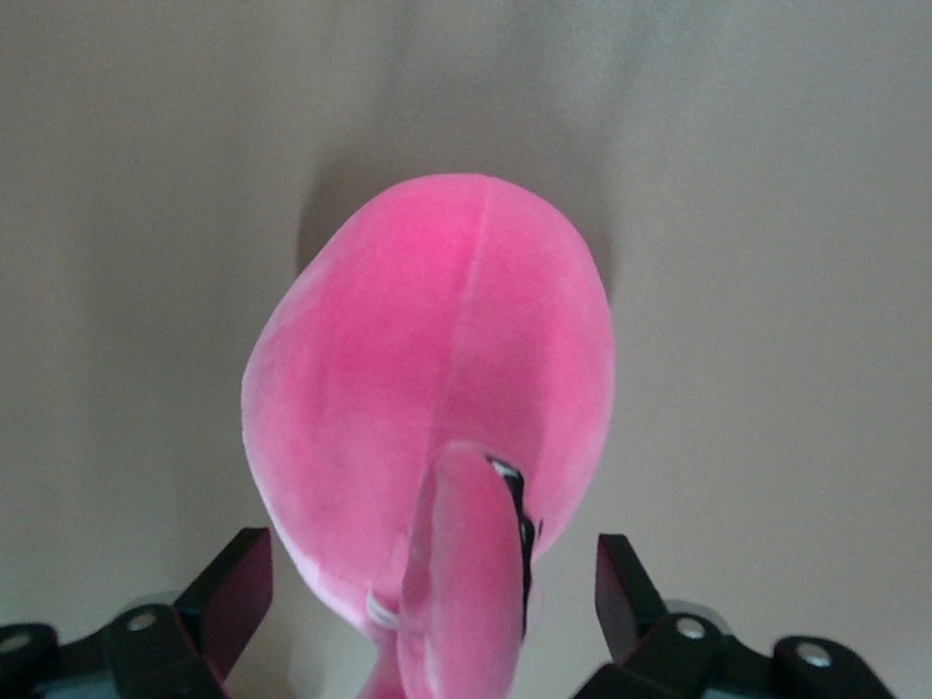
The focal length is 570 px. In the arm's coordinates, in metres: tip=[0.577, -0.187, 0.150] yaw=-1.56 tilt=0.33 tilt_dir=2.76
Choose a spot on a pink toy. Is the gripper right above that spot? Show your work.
Pink toy: at (439, 379)
Spot straight below the gripper: (435, 569)
Error right in the picture ≈ 0.000 m
Error up in the picture ≈ 0.051 m
Picture right, in the arm's axes = (cos(yaw), sin(yaw)) = (cos(-1.56), sin(-1.56)) = (0.011, -1.000)
Picture up, in the arm's axes = (-sin(yaw), cos(yaw)) = (1.000, 0.011)
Move = error right × picture right + error up × picture up = 0.000 × (0.011, -1.000) + 0.051 × (1.000, 0.011) = (0.051, 0.001) m
Target = tip + move = (0.577, -0.187) + (0.051, 0.001) = (0.628, -0.186) m
Length of the move = √(0.051² + 0.001²) = 0.051 m
Lined up (within 0.02 m)? 0.051 ≥ 0.02, so no
